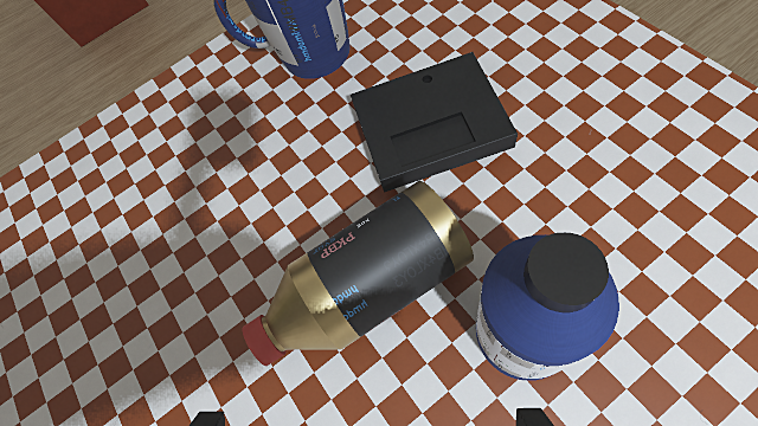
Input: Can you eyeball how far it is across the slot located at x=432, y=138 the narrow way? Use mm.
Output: 31
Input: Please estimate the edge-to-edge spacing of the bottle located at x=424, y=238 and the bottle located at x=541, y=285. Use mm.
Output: 20
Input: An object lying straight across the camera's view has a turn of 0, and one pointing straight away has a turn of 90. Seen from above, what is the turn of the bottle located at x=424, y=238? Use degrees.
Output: 32
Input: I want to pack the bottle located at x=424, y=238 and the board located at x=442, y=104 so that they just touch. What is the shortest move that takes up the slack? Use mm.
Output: 25
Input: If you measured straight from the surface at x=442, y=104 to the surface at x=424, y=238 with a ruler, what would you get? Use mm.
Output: 141
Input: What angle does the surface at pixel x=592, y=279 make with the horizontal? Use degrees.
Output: 0
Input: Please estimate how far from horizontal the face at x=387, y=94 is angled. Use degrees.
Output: 0
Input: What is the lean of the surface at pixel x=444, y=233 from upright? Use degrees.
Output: 58
